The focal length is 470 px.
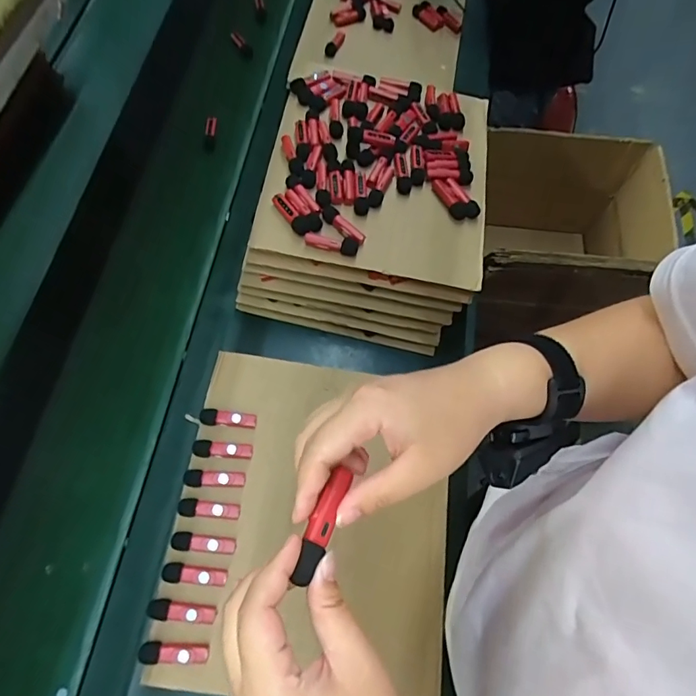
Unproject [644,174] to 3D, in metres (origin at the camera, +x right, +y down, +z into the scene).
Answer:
(0.642, -0.376, 1.027)

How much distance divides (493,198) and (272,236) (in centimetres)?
77.9

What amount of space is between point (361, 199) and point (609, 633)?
52.3cm

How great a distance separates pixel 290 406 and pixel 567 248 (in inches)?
40.42

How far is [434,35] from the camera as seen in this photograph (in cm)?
91.9

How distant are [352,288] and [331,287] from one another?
29 millimetres

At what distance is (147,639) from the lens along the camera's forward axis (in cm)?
46.8

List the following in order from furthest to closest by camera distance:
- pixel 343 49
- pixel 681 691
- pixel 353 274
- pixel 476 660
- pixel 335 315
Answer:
pixel 343 49 → pixel 335 315 → pixel 353 274 → pixel 476 660 → pixel 681 691

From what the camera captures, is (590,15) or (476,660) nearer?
(476,660)

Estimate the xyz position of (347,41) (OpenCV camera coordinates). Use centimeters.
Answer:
(-0.2, -58.7, 91.0)

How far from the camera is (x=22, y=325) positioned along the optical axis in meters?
0.69

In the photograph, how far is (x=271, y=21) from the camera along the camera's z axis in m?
0.96

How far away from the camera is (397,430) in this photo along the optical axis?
0.26 m

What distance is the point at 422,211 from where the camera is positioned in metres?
0.64

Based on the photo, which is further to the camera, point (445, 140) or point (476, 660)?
point (445, 140)

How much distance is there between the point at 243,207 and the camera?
2.526ft

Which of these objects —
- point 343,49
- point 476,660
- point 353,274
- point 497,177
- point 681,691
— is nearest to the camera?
point 681,691

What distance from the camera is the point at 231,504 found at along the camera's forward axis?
0.52 metres

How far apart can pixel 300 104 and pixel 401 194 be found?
20.4cm

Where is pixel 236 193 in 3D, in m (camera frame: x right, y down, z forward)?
(-0.179, -0.250, 0.767)

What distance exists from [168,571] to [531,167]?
104.3 cm

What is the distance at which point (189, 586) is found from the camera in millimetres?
488
